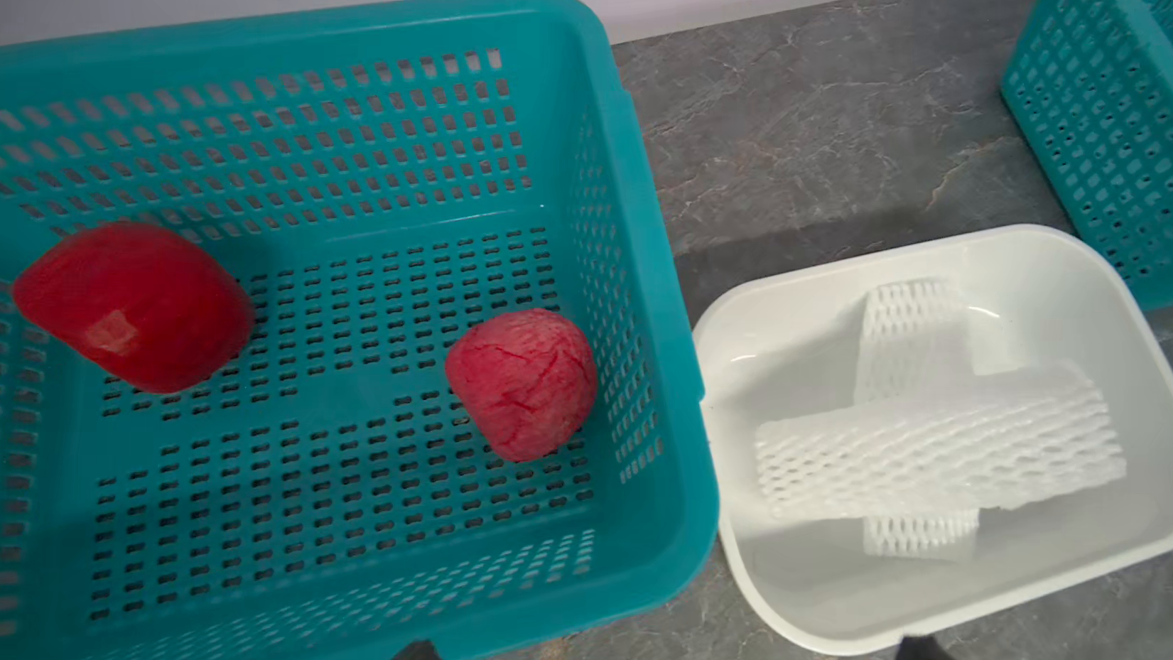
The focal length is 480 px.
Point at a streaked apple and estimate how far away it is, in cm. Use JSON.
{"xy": [522, 384], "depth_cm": 21.7}
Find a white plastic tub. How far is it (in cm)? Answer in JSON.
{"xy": [820, 590], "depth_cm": 26.3}
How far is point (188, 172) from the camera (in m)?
0.247
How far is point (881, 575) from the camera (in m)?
0.264
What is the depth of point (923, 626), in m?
0.200
